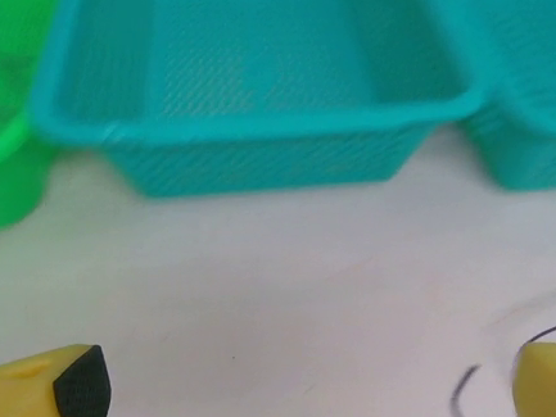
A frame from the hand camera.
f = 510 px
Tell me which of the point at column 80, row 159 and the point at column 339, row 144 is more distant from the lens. point at column 80, row 159
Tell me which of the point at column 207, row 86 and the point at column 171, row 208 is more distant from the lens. point at column 207, row 86
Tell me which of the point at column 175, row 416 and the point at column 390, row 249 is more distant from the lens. point at column 390, row 249
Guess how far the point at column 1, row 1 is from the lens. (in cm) 50.4
